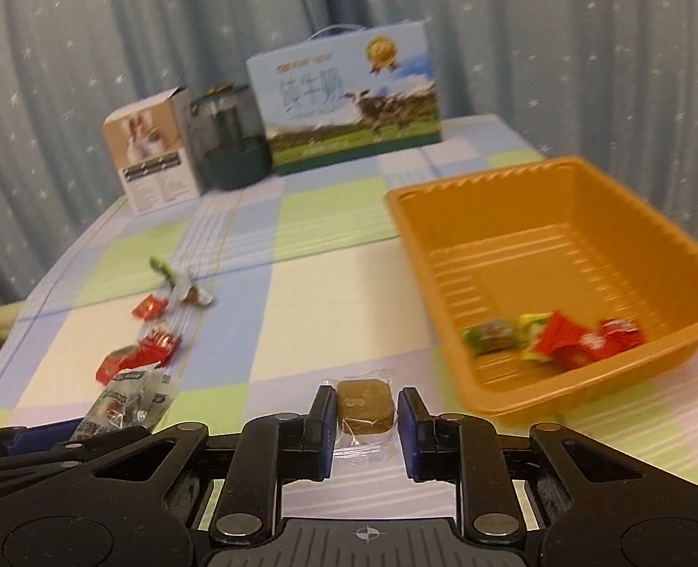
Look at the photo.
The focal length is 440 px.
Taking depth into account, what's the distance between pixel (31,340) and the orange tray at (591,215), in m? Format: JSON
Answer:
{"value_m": 0.683}
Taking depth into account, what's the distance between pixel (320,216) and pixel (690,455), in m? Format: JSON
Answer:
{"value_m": 0.472}
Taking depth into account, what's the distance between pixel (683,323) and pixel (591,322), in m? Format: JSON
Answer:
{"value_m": 0.077}
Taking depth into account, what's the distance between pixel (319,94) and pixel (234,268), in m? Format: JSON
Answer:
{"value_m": 0.321}
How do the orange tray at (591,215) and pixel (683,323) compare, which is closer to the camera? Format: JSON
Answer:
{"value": "pixel (683,323)"}
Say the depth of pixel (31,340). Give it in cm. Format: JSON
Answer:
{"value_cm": 47.3}
